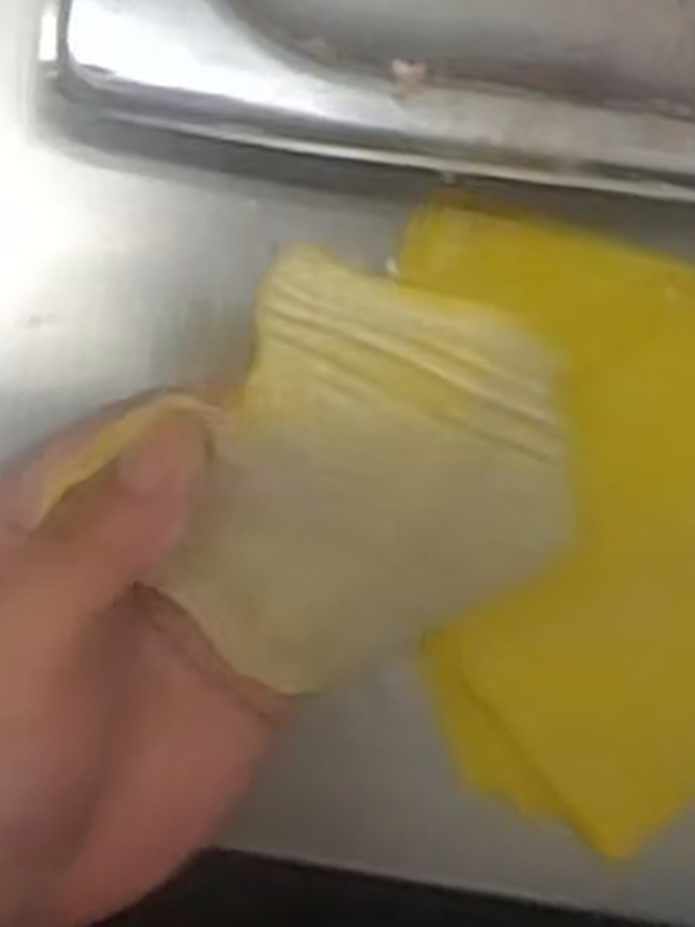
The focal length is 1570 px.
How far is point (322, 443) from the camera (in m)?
0.274
